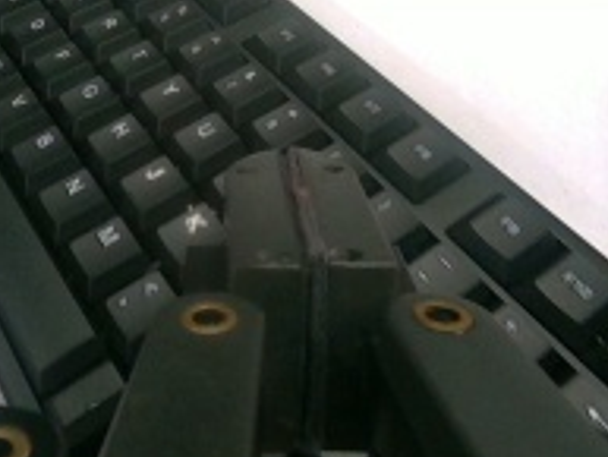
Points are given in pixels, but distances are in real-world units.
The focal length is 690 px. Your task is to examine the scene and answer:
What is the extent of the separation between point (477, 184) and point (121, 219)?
89mm

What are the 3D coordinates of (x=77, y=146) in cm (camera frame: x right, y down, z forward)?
(-6.3, -2.3, 18.4)

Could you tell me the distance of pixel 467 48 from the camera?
232 millimetres

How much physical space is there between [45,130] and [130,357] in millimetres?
71

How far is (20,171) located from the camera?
0.568 feet

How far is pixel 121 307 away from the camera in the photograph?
150 millimetres

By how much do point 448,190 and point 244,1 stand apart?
91 mm

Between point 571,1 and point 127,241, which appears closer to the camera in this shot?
point 127,241

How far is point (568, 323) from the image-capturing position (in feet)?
0.497

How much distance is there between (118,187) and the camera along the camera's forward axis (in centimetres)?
17.0

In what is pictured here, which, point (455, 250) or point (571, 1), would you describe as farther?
point (571, 1)

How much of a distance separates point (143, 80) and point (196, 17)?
0.096 feet

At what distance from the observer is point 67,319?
0.150 metres

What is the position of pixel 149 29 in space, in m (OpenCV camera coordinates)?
(-0.049, -0.062, 0.206)

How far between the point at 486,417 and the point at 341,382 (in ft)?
0.081

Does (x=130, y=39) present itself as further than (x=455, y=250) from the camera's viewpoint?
Yes

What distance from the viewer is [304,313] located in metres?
0.082

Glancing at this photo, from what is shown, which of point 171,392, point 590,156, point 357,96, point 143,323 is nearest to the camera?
point 171,392

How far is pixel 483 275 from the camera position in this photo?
0.159 metres

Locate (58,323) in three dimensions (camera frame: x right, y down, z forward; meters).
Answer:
(-0.055, 0.021, 0.149)

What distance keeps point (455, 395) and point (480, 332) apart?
0.46 inches

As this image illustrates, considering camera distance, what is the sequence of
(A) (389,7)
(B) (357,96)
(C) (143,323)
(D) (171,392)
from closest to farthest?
1. (D) (171,392)
2. (C) (143,323)
3. (B) (357,96)
4. (A) (389,7)

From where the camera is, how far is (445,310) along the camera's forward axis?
78 millimetres
